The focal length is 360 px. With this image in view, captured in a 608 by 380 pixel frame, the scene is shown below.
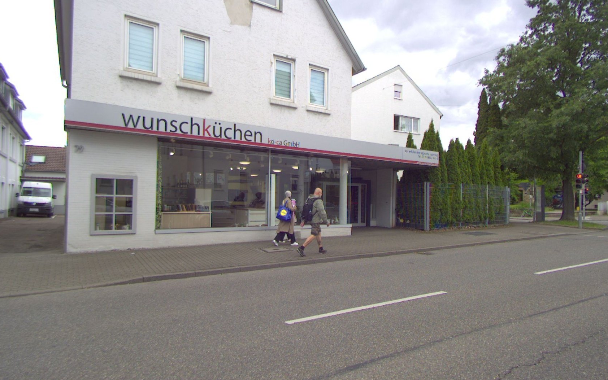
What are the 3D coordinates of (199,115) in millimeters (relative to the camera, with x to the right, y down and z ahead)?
(-3094, -2100, 10400)

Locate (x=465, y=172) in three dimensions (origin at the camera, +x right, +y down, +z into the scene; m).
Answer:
(8.07, -0.84, 18.04)

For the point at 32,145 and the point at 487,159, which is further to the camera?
the point at 32,145

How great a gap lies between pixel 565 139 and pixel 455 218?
35.9 feet

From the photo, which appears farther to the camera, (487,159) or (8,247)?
(487,159)

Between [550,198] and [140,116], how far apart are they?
58.3 metres

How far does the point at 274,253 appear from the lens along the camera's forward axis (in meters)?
9.34

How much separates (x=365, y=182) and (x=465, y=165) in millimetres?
5056

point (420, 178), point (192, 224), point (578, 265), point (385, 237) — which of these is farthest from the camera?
point (420, 178)

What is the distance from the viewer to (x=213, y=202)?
626 inches

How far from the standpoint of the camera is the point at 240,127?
418 inches

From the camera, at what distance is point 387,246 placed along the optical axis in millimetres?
10836

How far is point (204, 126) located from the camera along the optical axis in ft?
32.7

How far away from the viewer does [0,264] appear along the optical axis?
7.00m

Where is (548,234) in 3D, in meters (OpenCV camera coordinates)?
(10.69, 1.85, 15.80)

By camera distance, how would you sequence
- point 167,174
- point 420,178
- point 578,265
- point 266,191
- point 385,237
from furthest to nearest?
1. point 420,178
2. point 167,174
3. point 385,237
4. point 266,191
5. point 578,265

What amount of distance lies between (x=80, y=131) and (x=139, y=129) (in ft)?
4.58

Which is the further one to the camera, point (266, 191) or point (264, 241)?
point (266, 191)

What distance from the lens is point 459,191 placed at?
57.8 ft

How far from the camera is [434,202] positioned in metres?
16.4

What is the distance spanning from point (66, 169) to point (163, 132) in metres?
2.44

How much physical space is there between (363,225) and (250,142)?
8374mm

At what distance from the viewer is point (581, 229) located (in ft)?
60.2
